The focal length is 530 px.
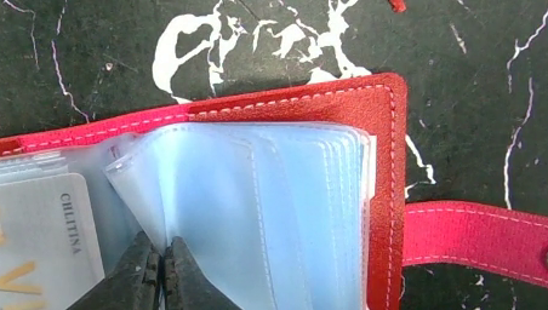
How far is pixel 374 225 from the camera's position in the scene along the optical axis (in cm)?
16.3

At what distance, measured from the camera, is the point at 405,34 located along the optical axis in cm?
14.7

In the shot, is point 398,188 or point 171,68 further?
point 398,188

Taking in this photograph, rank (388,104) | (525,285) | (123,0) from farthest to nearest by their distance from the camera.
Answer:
(525,285), (388,104), (123,0)

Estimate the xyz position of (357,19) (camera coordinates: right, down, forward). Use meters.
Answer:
(0.020, -0.034, 0.142)

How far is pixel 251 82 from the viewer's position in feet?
0.459

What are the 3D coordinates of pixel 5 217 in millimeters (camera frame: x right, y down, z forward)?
(-70, 16, 127)

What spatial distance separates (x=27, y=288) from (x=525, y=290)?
0.162m

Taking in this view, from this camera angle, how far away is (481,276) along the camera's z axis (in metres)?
0.186

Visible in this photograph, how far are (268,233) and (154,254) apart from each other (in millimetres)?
32

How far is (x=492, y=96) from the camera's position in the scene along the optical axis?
161mm

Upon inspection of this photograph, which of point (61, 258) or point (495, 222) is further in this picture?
point (495, 222)

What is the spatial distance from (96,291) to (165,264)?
35mm

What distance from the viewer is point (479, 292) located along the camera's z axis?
18.8 cm

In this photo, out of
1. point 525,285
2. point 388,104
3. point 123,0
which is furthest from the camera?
point 525,285

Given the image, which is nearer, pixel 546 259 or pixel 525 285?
pixel 546 259

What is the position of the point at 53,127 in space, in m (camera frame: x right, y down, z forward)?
(-0.057, -0.007, 0.129)

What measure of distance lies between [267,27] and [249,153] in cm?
3.2

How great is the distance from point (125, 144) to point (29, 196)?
1.13 inches

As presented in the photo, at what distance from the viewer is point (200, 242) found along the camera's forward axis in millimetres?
139

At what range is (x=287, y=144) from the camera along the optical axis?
0.136 m

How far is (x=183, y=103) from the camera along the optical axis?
0.136 m

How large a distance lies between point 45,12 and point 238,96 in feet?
0.172
